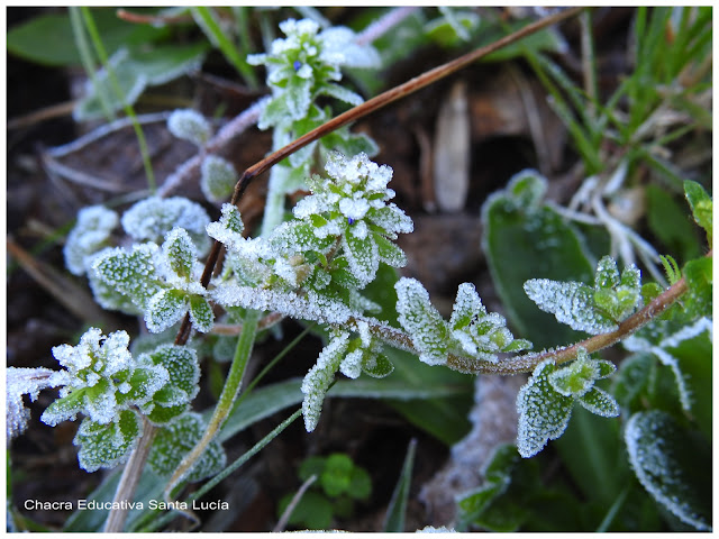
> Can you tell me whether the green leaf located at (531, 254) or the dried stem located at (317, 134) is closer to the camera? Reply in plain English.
Closer: the dried stem
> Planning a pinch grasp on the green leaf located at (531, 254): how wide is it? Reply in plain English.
About 1.4 cm.
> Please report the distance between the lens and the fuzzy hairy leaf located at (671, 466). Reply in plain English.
I'd estimate 12.8 cm.
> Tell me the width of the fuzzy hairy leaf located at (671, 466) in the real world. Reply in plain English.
It measures about 0.9 cm.
